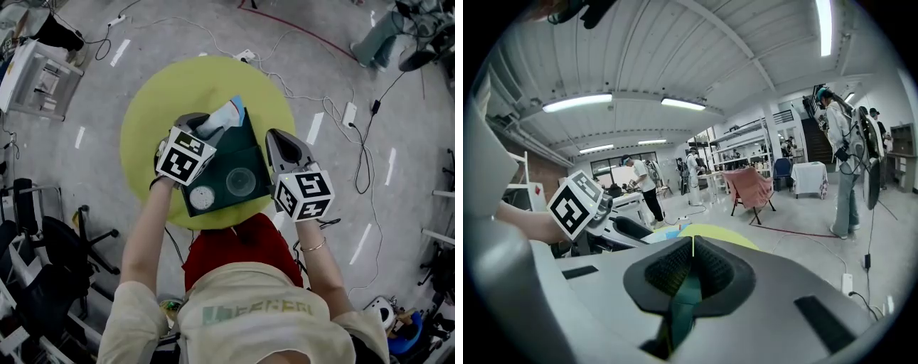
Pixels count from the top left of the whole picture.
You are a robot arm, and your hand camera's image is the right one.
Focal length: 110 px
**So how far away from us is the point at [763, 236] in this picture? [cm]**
120.5

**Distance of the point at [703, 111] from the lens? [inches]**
124.2

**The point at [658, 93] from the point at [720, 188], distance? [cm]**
394.3

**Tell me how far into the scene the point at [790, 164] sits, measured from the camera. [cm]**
232.6

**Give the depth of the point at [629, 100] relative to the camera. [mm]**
1849

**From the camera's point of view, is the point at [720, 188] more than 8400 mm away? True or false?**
False.

